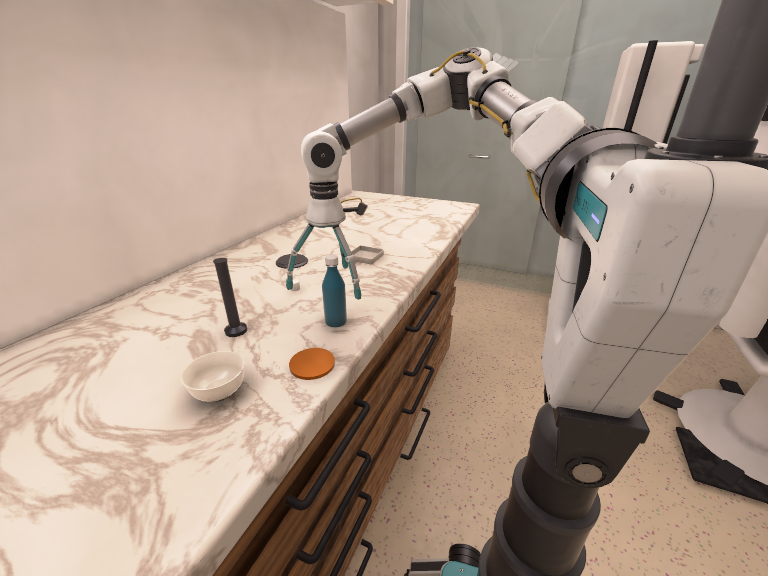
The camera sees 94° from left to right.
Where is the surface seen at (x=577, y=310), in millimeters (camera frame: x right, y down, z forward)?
(194, 23, 362)

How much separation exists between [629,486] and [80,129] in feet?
7.245

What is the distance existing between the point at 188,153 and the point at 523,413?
1835 mm

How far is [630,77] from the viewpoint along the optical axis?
1.773 metres

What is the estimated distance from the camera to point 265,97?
1394 mm

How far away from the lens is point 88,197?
914 millimetres

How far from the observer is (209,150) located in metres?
1.211

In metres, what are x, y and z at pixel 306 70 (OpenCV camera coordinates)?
(-0.340, -0.953, 1.582)

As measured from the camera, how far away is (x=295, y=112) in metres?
1.568

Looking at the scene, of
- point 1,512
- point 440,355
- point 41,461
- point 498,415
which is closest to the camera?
point 1,512

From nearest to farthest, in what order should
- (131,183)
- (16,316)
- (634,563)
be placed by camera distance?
(16,316)
(131,183)
(634,563)

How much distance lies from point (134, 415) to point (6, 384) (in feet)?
1.021

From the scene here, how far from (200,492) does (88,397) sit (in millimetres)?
350

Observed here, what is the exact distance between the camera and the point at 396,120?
2.580 ft

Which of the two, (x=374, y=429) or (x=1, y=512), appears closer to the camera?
(x=1, y=512)

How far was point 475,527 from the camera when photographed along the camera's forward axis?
1345 millimetres

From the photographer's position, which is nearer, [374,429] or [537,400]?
[374,429]

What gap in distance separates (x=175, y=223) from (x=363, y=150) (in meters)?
2.232

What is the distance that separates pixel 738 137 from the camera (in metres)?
0.292

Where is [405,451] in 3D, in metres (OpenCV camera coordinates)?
(0.097, 0.740, 1.634)

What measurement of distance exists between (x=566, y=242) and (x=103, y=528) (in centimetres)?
70.3

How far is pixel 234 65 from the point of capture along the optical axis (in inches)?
48.72
